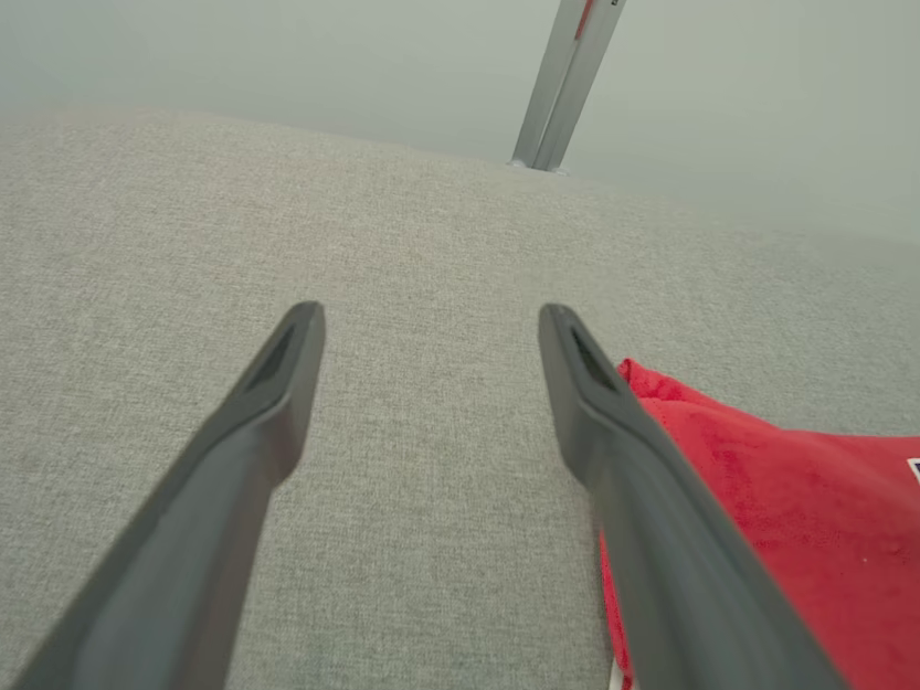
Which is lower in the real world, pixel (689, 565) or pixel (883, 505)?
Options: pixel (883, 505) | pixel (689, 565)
pixel (883, 505)

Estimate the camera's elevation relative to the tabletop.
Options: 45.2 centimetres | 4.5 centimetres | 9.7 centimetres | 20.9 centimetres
20.9 centimetres

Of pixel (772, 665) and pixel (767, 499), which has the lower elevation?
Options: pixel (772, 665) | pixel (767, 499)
pixel (767, 499)

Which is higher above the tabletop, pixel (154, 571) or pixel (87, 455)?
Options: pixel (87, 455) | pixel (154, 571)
pixel (154, 571)

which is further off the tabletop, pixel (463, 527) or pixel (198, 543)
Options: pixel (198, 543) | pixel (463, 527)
pixel (198, 543)

